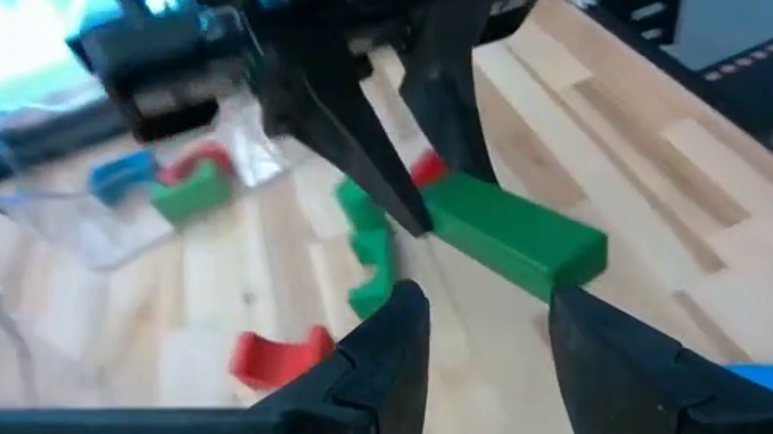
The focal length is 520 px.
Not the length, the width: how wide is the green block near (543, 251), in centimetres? 2.7 cm
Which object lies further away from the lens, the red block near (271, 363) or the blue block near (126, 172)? the blue block
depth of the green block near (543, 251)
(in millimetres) 156 mm
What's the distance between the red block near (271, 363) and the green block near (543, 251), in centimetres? 25.7 cm
